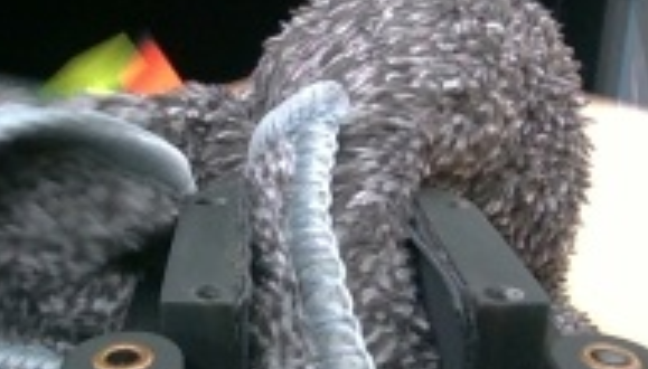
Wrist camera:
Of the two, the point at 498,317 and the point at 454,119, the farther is the point at 454,119.
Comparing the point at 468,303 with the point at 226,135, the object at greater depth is the point at 226,135.
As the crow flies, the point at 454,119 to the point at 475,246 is 1 inch.
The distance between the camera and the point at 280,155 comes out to 4 inches.
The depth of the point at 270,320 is 3 inches.
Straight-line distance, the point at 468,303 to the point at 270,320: 1 inch.
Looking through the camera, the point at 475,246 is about 3 inches away.
